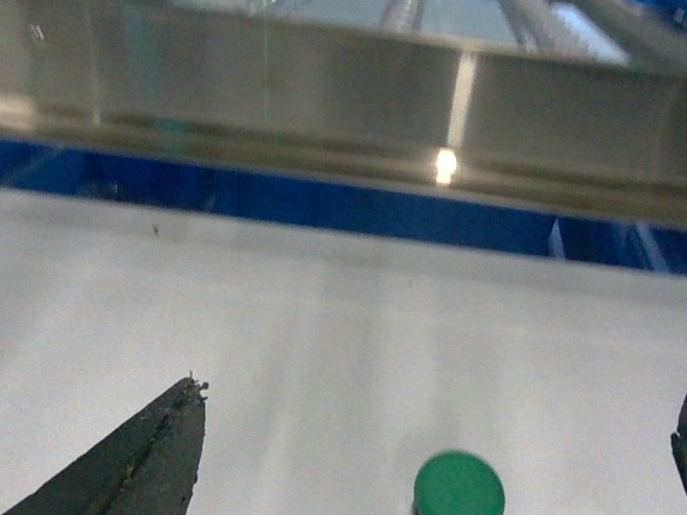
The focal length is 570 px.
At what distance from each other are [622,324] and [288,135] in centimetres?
27.4

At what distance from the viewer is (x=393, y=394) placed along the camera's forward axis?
1.147 ft

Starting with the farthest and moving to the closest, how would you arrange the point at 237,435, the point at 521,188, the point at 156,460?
the point at 521,188
the point at 237,435
the point at 156,460

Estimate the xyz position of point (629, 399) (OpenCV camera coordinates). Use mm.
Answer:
(185, 92, 350)

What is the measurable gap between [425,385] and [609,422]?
0.12 m

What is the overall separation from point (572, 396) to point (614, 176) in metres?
0.14

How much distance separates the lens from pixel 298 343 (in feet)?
1.24

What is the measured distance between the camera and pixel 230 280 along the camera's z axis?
0.42 metres

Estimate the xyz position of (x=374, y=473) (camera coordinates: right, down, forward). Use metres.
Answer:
(0.017, 0.120, 0.310)

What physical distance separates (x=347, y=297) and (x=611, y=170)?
7.74 inches

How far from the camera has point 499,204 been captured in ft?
1.22

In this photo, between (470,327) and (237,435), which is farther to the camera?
(470,327)

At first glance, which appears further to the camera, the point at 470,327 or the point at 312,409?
the point at 470,327

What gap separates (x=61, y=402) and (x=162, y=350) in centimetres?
6.3

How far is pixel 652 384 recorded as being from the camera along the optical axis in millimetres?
361

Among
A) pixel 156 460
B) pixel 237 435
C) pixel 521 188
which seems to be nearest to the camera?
pixel 156 460

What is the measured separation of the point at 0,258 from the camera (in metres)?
0.43

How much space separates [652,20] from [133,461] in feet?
1.95

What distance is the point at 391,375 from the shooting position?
360 mm

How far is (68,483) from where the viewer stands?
0.07 metres

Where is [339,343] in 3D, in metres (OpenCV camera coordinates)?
(-0.002, 0.057, 0.378)

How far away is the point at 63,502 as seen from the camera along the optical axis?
0.07 meters

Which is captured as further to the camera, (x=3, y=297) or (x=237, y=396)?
(x=3, y=297)
